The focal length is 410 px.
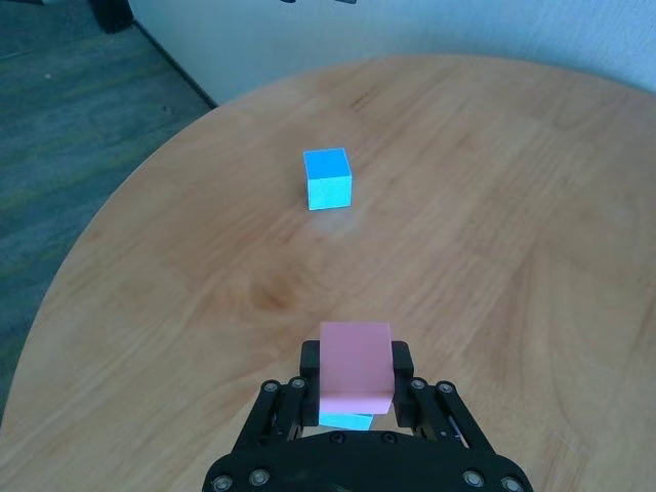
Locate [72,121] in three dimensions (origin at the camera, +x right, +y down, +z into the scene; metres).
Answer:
(-1.019, -0.506, 1.596)

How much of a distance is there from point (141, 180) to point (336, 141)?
0.16m

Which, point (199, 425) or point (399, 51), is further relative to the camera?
point (399, 51)

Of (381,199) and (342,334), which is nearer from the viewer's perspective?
(342,334)

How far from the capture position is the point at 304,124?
0.35 metres

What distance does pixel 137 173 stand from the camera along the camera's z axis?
317 mm

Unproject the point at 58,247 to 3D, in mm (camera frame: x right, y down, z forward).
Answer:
(-831, -2, 1238)

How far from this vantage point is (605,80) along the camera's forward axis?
1.310 feet

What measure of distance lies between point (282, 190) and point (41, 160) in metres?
1.56

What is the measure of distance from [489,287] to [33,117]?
194.5 centimetres

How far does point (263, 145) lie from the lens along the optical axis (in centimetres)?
33.8

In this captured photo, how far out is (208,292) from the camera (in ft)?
0.83

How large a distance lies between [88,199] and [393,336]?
1.42 meters

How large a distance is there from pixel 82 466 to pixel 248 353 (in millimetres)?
95

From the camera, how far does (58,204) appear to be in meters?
1.34

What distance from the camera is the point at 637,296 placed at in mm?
254

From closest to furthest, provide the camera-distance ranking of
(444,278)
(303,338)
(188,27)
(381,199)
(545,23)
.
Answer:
(303,338), (444,278), (381,199), (545,23), (188,27)

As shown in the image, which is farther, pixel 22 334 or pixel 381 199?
pixel 22 334

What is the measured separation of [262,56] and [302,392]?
1059mm

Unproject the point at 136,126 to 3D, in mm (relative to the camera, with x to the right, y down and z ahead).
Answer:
(-749, -477, 1576)

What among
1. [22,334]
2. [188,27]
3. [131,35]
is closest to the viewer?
[22,334]

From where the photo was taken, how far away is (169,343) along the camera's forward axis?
0.768 ft

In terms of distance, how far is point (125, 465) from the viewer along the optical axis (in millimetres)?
197
